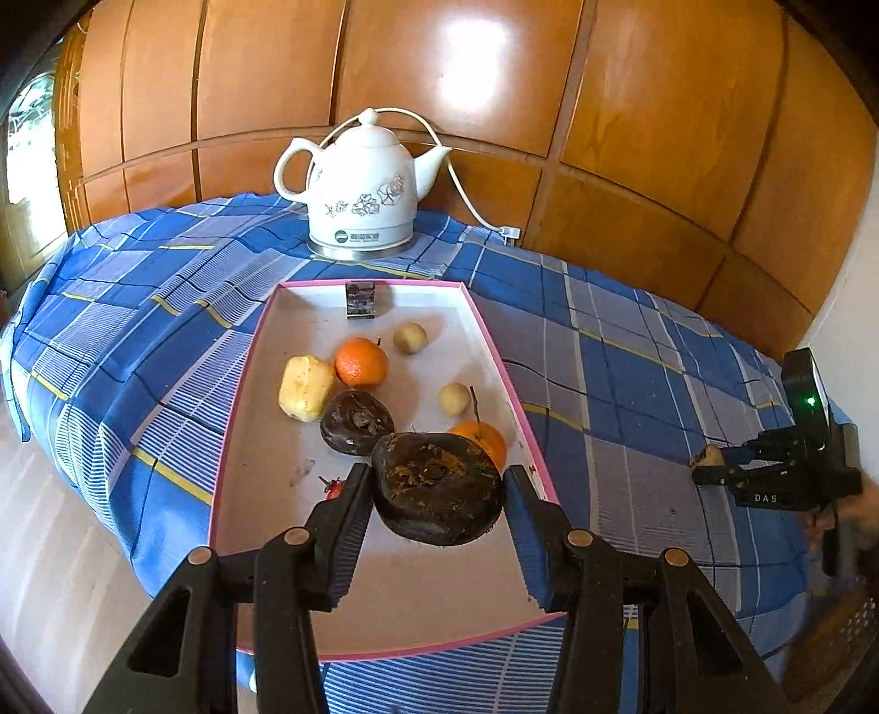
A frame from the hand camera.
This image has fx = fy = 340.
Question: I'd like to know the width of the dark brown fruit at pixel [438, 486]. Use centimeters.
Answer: Close to 4.2 cm.

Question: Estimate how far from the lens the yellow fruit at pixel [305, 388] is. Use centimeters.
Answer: Looks like 21.2 cm.

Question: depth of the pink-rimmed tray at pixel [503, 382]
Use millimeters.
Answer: Roughly 241 mm.

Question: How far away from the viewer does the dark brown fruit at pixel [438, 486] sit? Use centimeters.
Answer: Looks like 10.5 cm.

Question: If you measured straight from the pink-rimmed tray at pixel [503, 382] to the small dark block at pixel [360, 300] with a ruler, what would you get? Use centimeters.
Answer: ~14.4 cm

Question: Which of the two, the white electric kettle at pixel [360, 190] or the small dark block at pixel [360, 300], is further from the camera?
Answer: The white electric kettle is further.

